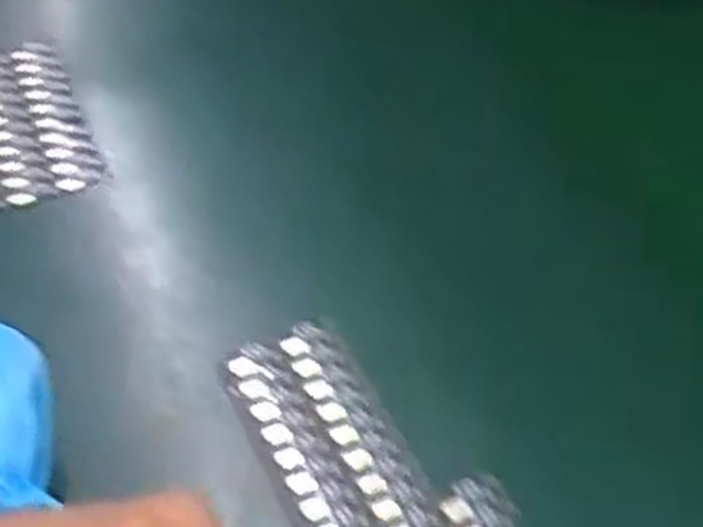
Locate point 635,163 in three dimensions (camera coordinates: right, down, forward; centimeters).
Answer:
(22.7, -8.0, 86.6)

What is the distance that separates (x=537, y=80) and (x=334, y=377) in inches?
20.56

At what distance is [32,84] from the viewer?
1.585 feet

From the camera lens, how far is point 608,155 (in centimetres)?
88.0

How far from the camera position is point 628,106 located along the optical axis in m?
0.823

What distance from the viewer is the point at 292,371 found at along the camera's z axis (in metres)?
0.377

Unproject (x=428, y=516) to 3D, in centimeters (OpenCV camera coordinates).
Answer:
(2.4, 7.9, 34.0)

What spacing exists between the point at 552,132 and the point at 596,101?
0.061m

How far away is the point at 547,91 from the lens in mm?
849

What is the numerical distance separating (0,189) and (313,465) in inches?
7.23

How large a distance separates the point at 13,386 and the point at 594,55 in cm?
55.9

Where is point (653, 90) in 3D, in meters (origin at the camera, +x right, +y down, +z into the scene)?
(0.218, -0.125, 0.783)

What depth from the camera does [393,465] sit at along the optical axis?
1.156 ft

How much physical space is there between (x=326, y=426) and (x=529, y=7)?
1.614 ft

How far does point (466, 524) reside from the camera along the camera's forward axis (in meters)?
0.336

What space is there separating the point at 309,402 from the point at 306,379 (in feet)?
0.036

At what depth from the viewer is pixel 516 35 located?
80.4cm

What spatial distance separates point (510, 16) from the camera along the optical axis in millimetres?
791
